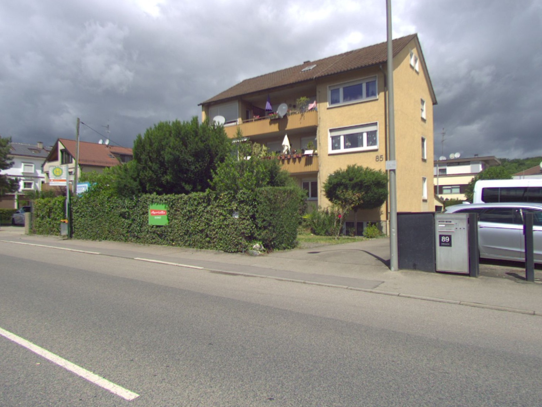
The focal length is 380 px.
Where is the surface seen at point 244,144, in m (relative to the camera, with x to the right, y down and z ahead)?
(-0.88, -1.88, 12.53)

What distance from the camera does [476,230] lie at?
8.03 metres

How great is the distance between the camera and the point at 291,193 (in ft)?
42.9

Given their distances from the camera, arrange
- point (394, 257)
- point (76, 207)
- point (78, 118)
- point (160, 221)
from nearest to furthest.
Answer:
1. point (394, 257)
2. point (160, 221)
3. point (76, 207)
4. point (78, 118)

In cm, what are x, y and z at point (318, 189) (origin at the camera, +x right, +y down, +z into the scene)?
(309, -92, 2522)

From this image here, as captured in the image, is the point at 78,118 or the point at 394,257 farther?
the point at 78,118

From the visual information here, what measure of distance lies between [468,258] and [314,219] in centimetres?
1314

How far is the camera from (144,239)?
48.8 ft

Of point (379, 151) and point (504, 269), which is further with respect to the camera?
point (379, 151)

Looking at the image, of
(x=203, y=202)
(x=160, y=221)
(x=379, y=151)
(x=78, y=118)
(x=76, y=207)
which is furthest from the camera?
(x=78, y=118)

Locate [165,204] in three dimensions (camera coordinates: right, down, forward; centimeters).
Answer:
(-388, 2, 1405)

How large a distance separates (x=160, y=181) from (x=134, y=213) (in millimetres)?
1800

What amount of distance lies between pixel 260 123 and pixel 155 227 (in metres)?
13.5

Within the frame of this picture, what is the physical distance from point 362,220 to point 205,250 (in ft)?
39.6

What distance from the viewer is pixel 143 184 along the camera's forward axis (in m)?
15.5

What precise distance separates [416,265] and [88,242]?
13.5 metres

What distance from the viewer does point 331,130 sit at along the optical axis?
2334 centimetres

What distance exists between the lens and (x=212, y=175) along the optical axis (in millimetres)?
14418

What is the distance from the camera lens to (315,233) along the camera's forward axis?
21708 mm

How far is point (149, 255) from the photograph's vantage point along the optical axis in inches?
467

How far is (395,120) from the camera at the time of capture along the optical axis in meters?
21.6

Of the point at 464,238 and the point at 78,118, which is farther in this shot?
the point at 78,118

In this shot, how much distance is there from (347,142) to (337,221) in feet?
17.0
